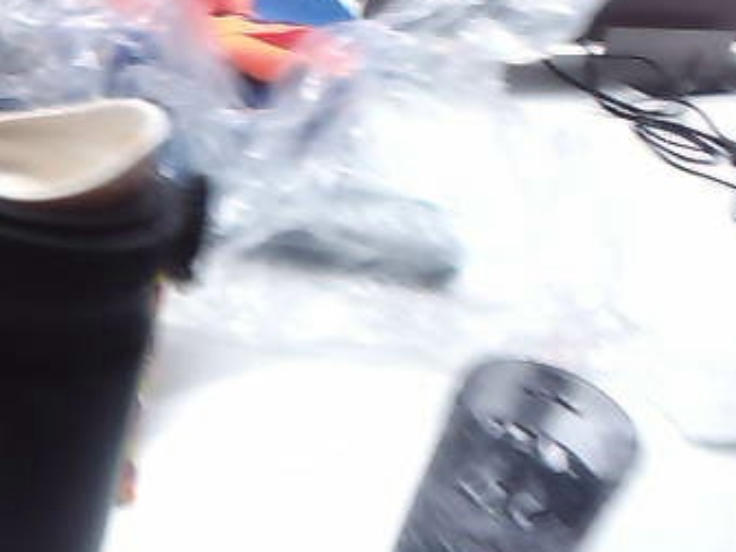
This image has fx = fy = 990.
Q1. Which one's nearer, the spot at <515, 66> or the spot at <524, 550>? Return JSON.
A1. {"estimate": "spot at <524, 550>"}

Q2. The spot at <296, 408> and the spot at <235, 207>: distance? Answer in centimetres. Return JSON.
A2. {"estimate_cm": 10.9}

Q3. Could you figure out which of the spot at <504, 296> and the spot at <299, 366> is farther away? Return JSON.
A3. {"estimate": "spot at <504, 296>"}

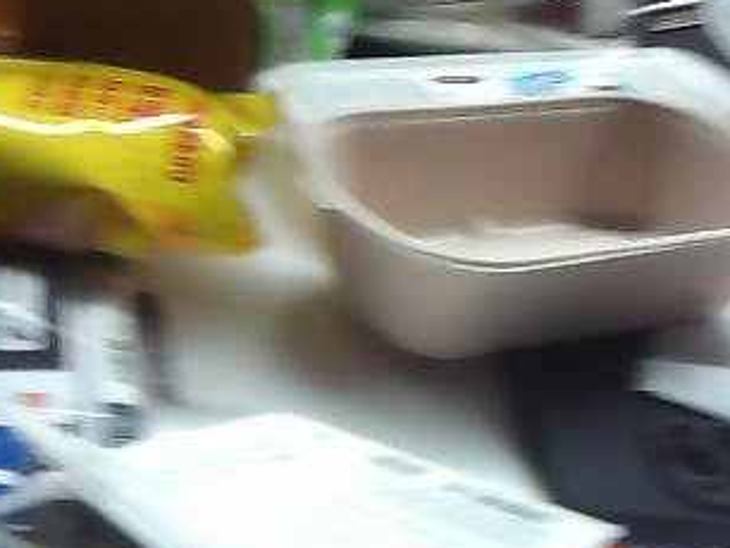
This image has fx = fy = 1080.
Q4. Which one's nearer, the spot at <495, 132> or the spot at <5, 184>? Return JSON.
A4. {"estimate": "spot at <5, 184>"}

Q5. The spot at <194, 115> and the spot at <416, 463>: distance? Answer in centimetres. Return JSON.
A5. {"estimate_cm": 13.0}

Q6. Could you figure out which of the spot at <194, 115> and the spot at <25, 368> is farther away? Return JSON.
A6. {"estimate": "spot at <194, 115>"}

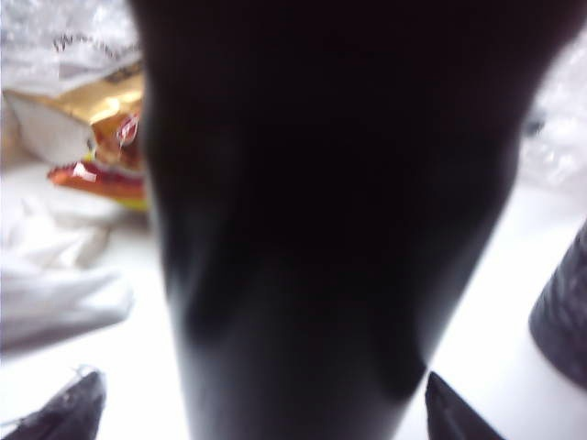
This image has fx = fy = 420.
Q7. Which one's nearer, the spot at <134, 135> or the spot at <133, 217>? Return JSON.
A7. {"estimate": "spot at <134, 135>"}

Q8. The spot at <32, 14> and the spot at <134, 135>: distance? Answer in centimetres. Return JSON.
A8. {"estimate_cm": 14.8}

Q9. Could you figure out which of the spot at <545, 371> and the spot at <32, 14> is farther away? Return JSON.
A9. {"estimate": "spot at <32, 14>"}

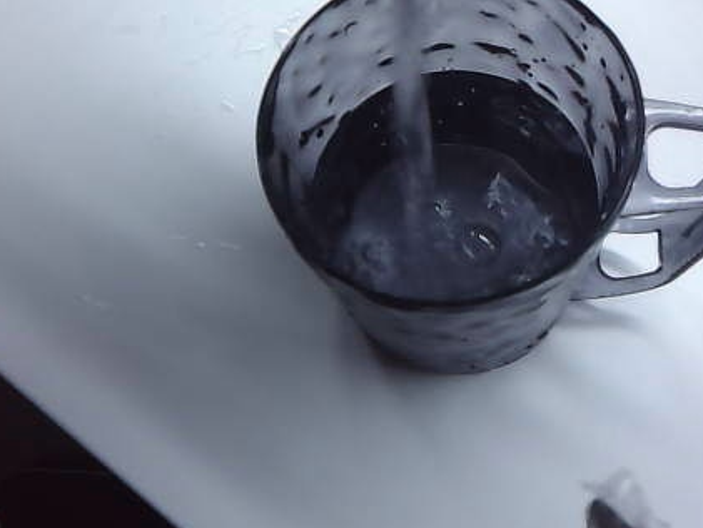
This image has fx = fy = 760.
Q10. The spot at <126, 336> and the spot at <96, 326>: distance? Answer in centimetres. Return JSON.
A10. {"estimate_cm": 1.1}

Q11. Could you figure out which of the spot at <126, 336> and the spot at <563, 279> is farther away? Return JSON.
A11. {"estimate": "spot at <126, 336>"}

